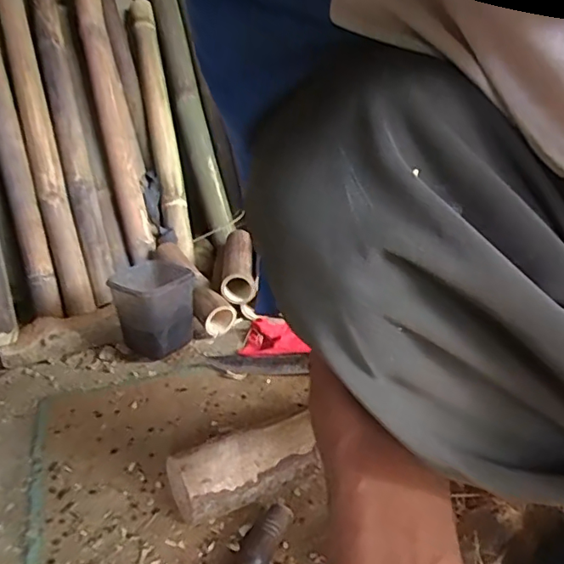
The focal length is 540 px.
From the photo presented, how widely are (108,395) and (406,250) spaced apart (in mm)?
664

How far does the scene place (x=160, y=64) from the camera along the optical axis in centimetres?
119.6

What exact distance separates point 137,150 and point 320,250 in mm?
1026

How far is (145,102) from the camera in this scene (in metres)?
1.182

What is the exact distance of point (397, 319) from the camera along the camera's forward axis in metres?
0.190

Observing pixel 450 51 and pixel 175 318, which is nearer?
pixel 450 51

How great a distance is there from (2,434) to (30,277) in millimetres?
320

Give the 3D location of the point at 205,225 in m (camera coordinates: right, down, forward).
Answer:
(-0.168, -0.124, 1.172)

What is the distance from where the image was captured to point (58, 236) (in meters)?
0.983

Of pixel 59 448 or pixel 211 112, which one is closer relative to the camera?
pixel 59 448

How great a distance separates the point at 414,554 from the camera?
0.843 feet

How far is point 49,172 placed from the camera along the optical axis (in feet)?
3.285

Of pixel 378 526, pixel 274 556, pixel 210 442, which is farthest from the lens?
pixel 210 442

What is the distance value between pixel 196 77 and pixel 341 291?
115.5 centimetres

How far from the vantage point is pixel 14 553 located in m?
0.517

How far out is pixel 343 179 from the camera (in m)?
0.179

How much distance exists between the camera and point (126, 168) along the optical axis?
1.070 m

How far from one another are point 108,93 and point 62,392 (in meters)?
0.608

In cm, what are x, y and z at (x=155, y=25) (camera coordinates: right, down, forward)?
(-29.0, -58.4, 121.4)

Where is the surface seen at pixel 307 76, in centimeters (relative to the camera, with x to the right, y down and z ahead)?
(1.0, -7.9, 20.5)

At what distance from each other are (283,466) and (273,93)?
0.434 metres

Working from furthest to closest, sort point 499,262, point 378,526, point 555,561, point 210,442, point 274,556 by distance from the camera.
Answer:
point 210,442, point 274,556, point 555,561, point 378,526, point 499,262

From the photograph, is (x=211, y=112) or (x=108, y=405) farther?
(x=211, y=112)
